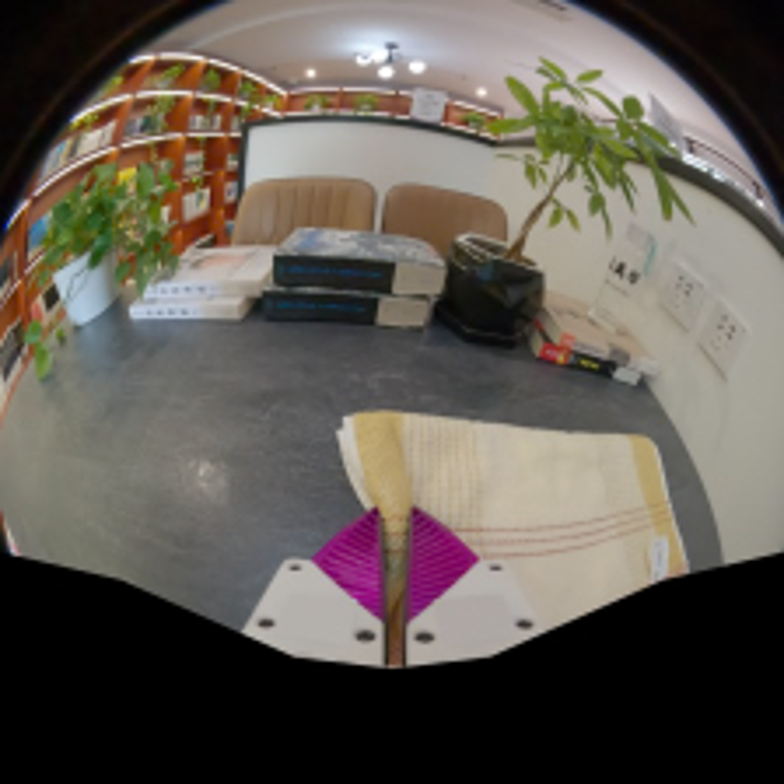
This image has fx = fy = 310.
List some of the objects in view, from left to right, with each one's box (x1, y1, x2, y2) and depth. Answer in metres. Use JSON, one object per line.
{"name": "white book", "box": [130, 298, 252, 322], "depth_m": 0.339}
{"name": "white book", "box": [147, 245, 276, 298], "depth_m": 0.351}
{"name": "brown leather chair", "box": [231, 178, 378, 245], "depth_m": 0.709}
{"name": "thick dark blue book", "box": [273, 228, 444, 298], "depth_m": 0.316}
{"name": "brown leather chair", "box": [382, 182, 508, 256], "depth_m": 0.786}
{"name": "black plant pot", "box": [438, 234, 546, 346], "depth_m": 0.339}

